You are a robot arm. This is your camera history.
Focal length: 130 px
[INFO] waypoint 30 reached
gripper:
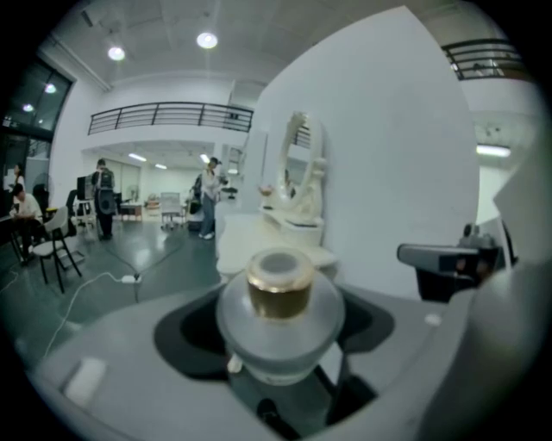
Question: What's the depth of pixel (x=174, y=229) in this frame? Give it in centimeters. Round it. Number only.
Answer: 256

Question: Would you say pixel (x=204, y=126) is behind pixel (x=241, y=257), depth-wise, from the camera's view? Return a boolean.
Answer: true

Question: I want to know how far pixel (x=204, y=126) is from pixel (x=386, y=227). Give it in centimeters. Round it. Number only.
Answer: 433

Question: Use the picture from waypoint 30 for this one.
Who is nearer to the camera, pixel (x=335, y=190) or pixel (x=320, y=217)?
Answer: pixel (x=335, y=190)

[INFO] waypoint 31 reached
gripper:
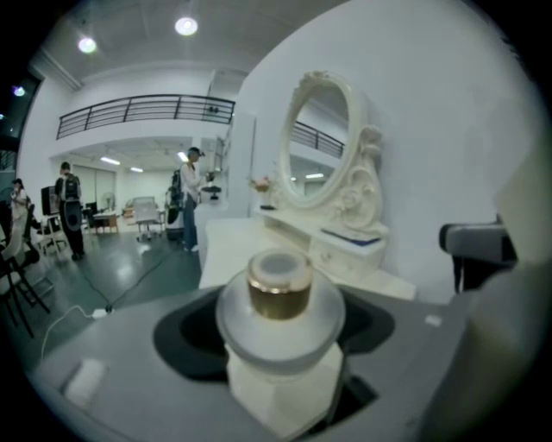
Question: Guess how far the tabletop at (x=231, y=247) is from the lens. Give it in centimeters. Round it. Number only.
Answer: 43

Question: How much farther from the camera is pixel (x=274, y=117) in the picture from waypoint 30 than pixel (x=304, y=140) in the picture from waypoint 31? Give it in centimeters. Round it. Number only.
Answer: 79

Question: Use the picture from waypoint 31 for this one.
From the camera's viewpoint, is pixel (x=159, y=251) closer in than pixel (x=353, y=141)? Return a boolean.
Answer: false

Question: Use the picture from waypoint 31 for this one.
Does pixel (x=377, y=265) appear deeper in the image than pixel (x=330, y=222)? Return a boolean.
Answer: false

